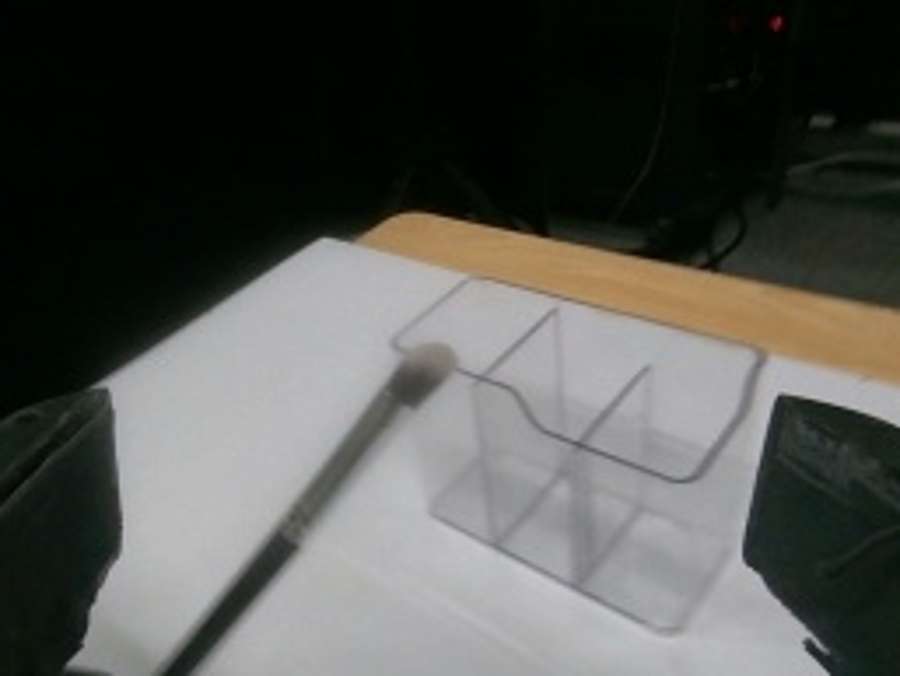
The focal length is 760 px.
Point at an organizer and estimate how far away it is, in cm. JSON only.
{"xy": [628, 425], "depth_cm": 29.7}
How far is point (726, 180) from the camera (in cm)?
166.2
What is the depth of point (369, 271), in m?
0.57
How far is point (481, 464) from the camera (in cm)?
31.3
